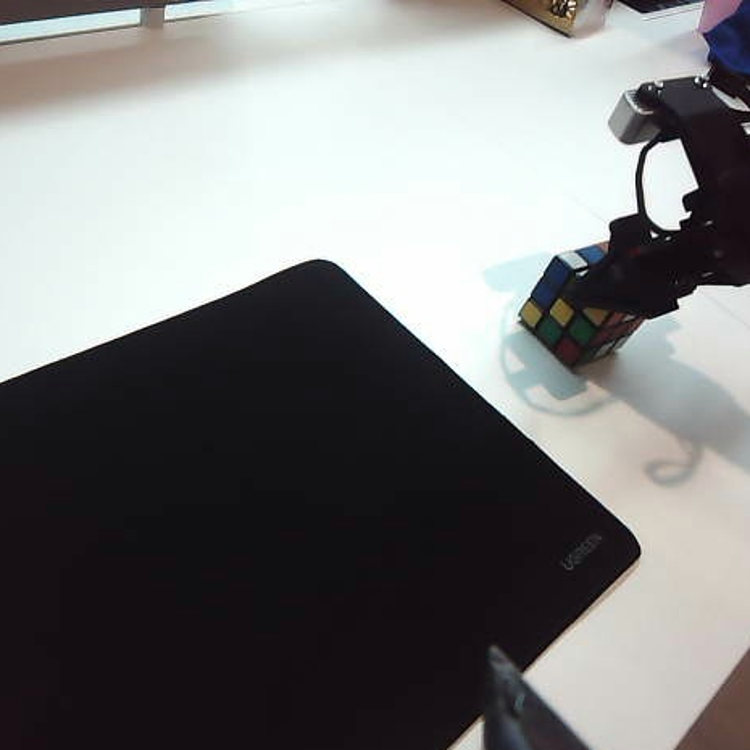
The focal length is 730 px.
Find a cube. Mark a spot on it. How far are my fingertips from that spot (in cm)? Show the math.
Where the fingertips would meet: at (221, 682), depth ≈ 9.5 cm
Cube: at (586, 334), depth ≈ 49.7 cm
Ahead = object depth - fingertip depth = 49.7 - 9.5 = 40.2 cm
Right of the fingertips ≈ 20.8 cm
Down from the fingertips ≈ -7.5 cm
Total distance = √(ahead² + right² + down²) = √(40.2² + 20.8² + (-7.5)²) = 45.9 cm
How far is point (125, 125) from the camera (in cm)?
59.6
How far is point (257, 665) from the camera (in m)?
0.334
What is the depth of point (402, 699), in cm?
33.8
